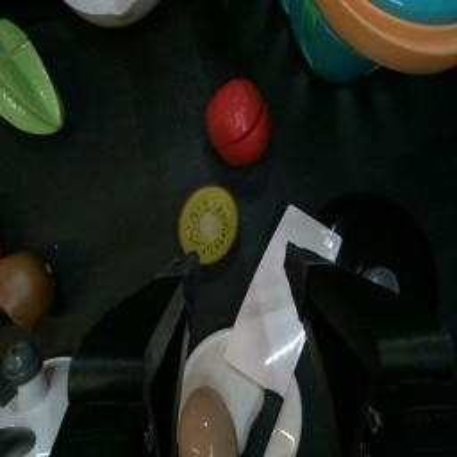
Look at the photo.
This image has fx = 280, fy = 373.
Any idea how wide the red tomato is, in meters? approx. 0.057 m
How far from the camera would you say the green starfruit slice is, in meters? approx. 0.253 m
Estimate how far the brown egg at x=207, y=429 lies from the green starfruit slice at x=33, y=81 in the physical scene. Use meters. approx. 0.273 m
